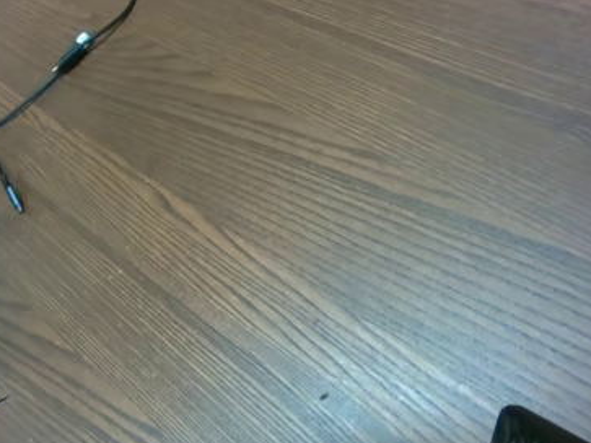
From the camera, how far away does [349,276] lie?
1.371 feet

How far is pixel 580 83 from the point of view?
434 mm

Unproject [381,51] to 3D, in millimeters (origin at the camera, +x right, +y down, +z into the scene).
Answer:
(75, -150, 482)

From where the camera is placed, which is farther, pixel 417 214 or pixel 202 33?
pixel 202 33

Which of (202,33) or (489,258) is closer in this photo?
(489,258)

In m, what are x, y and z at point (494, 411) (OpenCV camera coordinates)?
(0.133, 0.128, 0.367)

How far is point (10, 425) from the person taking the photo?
432 mm

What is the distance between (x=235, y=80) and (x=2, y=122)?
271mm

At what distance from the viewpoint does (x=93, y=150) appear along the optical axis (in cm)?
51.2

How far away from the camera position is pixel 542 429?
0.277 ft

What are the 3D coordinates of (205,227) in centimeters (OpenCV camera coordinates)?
(-7.9, 0.5, 45.8)

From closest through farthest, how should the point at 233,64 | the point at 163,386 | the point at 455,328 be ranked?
the point at 455,328, the point at 163,386, the point at 233,64

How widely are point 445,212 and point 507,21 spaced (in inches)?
6.96

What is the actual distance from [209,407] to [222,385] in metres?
0.02

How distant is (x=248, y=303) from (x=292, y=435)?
4.16 inches

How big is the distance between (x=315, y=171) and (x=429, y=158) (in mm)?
92

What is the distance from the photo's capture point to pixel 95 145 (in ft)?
1.69

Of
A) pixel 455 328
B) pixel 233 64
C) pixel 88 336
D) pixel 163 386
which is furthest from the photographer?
pixel 233 64

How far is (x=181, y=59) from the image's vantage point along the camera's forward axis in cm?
52.8

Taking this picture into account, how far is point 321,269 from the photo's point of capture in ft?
1.39

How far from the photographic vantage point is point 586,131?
16.55 inches

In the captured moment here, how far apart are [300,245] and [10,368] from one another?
28.7 centimetres

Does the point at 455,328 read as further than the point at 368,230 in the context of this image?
No
